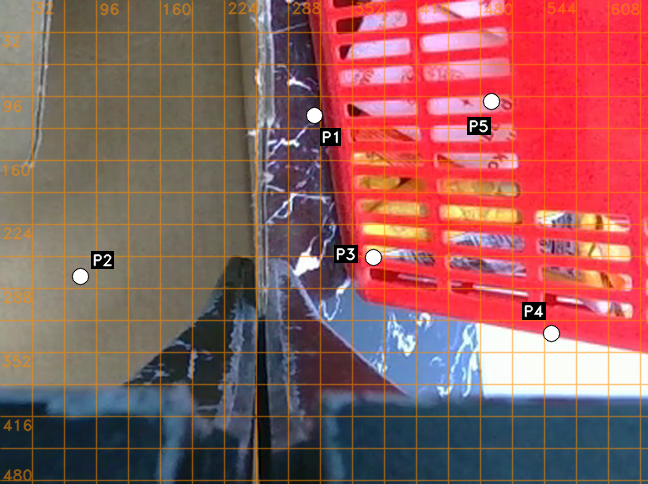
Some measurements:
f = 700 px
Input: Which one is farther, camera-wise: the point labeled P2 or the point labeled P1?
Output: point labeled P1
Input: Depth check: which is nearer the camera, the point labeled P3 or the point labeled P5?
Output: point labeled P5
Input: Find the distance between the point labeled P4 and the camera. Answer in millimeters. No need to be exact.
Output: 379
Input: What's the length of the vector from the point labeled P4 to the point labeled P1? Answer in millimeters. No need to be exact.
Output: 175
